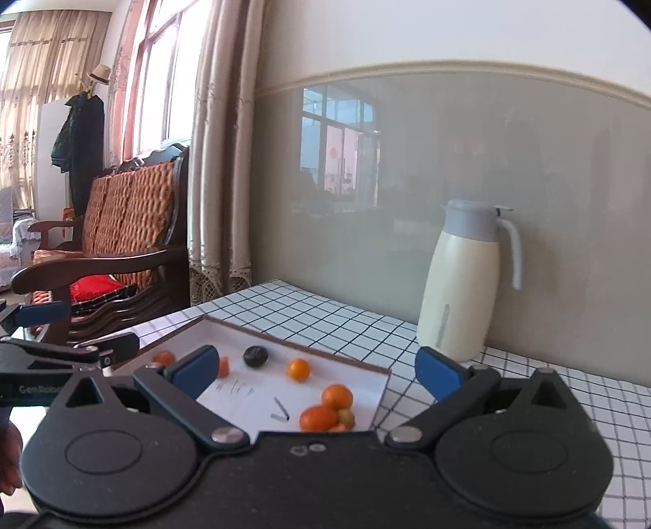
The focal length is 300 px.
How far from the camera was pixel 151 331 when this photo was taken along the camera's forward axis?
519mm

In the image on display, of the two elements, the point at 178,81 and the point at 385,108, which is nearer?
the point at 385,108

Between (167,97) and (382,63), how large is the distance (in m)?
1.29

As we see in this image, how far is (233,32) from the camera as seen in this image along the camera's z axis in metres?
0.64

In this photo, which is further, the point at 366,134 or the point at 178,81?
the point at 178,81

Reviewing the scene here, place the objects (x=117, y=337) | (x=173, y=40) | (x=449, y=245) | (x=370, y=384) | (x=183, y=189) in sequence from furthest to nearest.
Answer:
1. (x=173, y=40)
2. (x=183, y=189)
3. (x=449, y=245)
4. (x=370, y=384)
5. (x=117, y=337)

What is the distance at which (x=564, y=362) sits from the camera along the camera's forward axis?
446 mm

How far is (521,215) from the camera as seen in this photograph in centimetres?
46.6

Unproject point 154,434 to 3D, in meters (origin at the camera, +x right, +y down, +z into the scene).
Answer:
(-0.035, 0.033, 0.051)

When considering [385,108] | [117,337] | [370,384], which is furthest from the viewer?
[385,108]

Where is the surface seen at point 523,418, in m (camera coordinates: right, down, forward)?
(0.049, 0.033, 0.054)

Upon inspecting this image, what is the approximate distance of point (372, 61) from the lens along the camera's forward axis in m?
0.57

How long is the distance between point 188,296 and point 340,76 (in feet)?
2.62

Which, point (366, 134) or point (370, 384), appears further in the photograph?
point (366, 134)

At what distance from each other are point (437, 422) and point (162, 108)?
180.7 centimetres

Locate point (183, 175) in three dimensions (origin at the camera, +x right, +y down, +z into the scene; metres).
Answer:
(-0.436, -0.326, 0.867)

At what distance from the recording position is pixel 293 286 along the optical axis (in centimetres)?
81.6

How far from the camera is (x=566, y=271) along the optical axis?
42.7 cm

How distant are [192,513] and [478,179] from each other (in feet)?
2.01

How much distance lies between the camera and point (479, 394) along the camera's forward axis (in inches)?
2.78

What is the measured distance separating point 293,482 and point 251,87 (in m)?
0.88

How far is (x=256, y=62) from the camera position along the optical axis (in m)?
0.68

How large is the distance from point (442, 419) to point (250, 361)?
416mm
